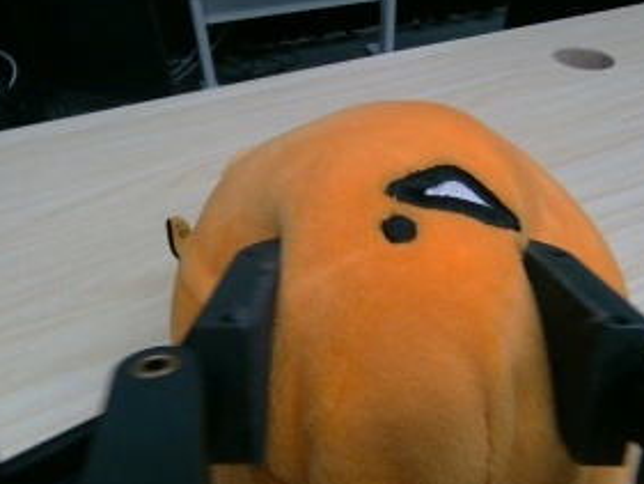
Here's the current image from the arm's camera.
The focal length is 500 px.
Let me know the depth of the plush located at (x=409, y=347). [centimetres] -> 7.6 cm
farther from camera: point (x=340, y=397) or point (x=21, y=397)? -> point (x=21, y=397)
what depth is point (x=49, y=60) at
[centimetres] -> 153.5 cm
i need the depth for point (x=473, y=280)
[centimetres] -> 8.3 cm
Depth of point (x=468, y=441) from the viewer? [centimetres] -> 7.1 cm
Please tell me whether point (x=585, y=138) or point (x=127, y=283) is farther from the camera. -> point (x=585, y=138)
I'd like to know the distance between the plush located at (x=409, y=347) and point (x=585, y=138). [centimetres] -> 29.2 cm
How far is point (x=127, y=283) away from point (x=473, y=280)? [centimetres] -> 19.0 cm
